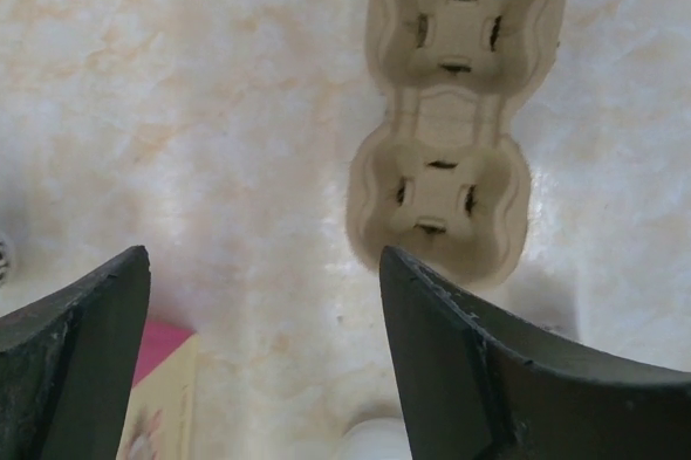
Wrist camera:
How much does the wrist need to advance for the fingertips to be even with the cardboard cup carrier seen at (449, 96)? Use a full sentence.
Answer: Moving straight along its axis, the tool tip reaches the level of the cardboard cup carrier seen at (449, 96) after 15.0 centimeters.
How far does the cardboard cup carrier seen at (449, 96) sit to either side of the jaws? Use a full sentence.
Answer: I need to move sideways to line up with the cardboard cup carrier seen at (449, 96), and the move is 10.5 centimeters to the right.
